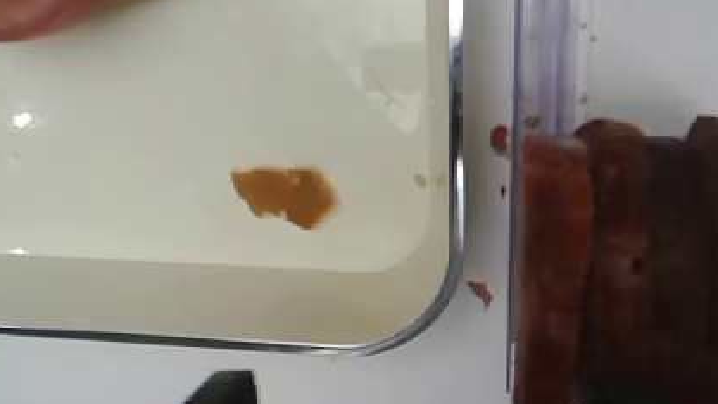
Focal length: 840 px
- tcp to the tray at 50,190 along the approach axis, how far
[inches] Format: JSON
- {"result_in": 4.1}
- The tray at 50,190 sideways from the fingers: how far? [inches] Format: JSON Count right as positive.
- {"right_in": -3.8}
